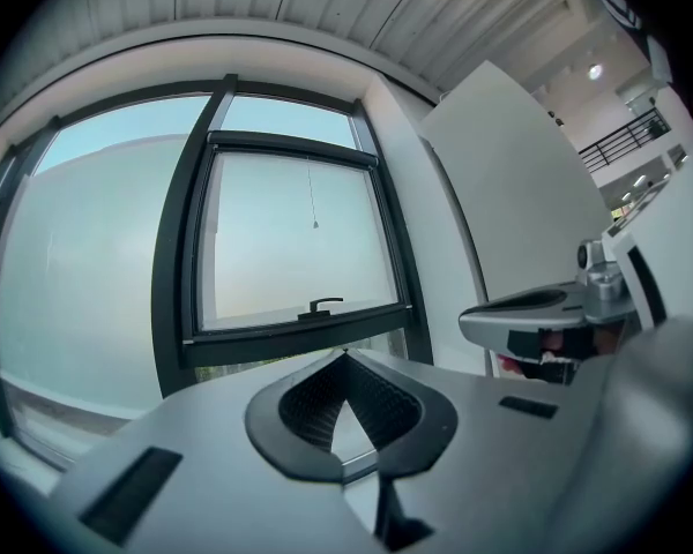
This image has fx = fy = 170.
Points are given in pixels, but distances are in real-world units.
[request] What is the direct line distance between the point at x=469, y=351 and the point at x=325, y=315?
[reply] ~55.2 cm
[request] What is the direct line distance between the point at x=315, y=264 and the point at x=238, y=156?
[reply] ~63.8 cm
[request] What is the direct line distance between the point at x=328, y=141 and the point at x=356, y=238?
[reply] ~65.7 cm
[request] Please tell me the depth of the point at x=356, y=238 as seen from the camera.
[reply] ~80.0 cm
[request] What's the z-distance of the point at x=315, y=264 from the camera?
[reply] ~68.8 cm
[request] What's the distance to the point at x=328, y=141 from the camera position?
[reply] ~87.7 cm
